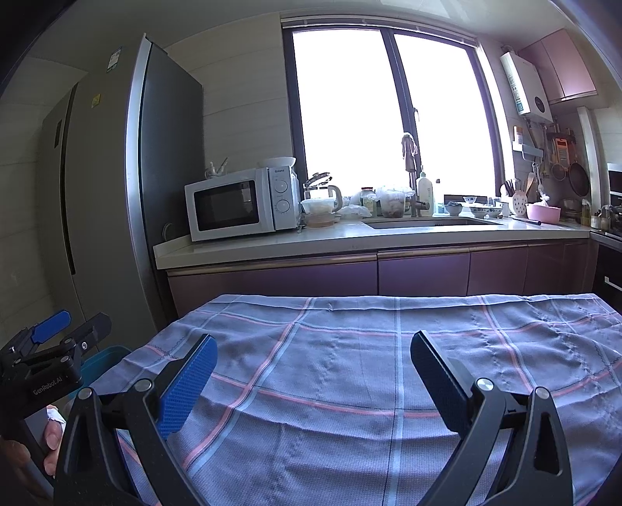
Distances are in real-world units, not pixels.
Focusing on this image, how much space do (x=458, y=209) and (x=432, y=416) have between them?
125.1 cm

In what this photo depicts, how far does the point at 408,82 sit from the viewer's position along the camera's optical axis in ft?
3.547

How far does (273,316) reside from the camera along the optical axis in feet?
1.395

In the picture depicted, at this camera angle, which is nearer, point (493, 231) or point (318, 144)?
point (493, 231)

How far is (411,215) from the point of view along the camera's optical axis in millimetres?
1125

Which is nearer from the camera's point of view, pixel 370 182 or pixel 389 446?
pixel 389 446

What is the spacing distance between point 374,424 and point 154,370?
29.3 centimetres

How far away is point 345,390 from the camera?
23.9cm

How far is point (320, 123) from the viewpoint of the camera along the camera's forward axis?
3.888 feet

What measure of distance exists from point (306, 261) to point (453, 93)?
5.129ft

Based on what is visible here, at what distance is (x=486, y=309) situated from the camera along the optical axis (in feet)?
1.084

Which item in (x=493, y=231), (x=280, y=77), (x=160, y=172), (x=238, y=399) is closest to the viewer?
(x=238, y=399)

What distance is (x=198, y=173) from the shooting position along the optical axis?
107.5cm

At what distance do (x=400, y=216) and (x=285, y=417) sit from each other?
111.2 cm

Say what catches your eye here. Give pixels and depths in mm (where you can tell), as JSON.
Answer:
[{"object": "sink", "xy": [428, 223]}, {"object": "cloth", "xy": [369, 358], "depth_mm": 289}]

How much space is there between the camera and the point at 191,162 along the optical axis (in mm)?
990

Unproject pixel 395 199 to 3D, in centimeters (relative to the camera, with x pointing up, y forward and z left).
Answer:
(34.6, 110.2, -41.1)

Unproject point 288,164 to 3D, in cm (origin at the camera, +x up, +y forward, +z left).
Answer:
(44.8, 94.8, 10.4)
